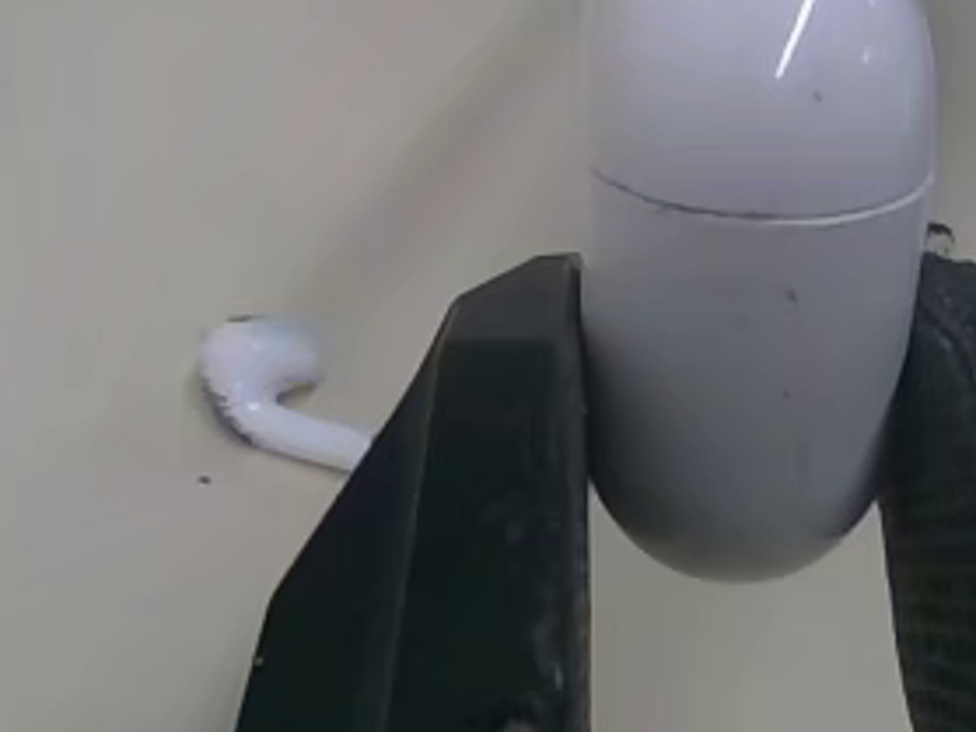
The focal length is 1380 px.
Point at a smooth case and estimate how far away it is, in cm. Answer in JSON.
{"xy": [764, 222], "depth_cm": 7.1}
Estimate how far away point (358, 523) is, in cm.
6.7
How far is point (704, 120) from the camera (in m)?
0.071
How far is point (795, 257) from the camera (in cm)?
7.2
